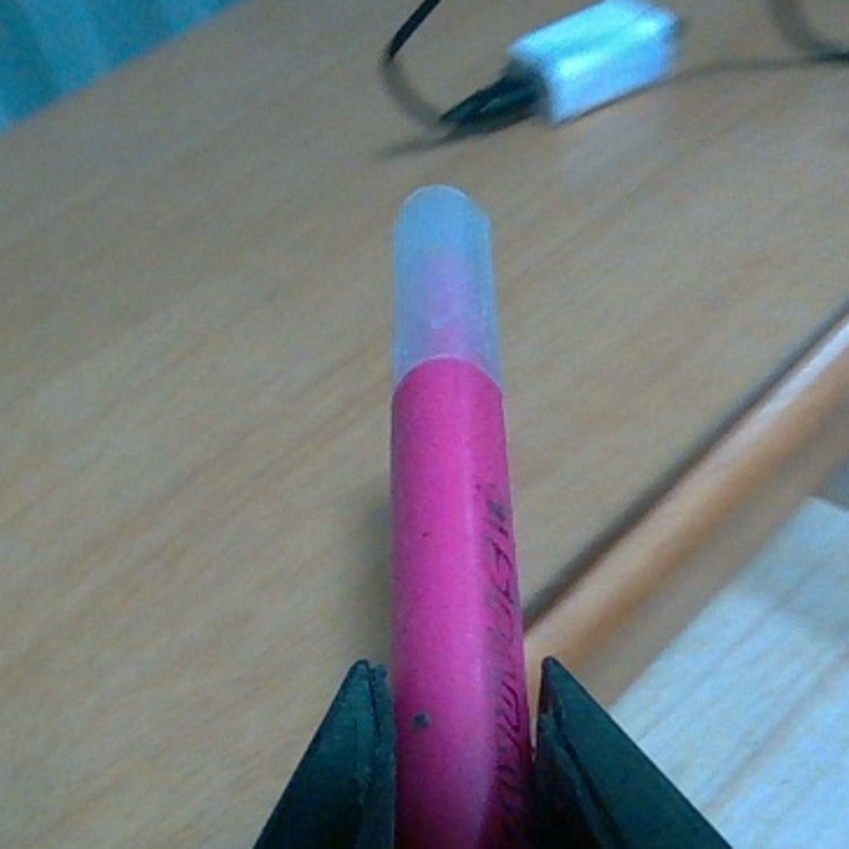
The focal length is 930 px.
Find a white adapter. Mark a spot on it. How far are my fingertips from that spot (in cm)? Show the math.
Where the fingertips would meet: pixel (450, 690), depth ≈ 10.2 cm
White adapter: pixel (614, 47), depth ≈ 30.5 cm
Forward = object depth − fingertip depth = 30.5 − 10.2 = 20.3 cm
Right of the fingertips ≈ 7.5 cm
Down from the fingertips ≈ -17.5 cm
Total distance = √(forward² + right² + down²) = √(20.3² + 7.5² + (-17.5)²) = 27.8 cm
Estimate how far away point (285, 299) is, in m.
0.282
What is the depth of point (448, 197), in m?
0.162
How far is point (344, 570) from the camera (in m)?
0.205
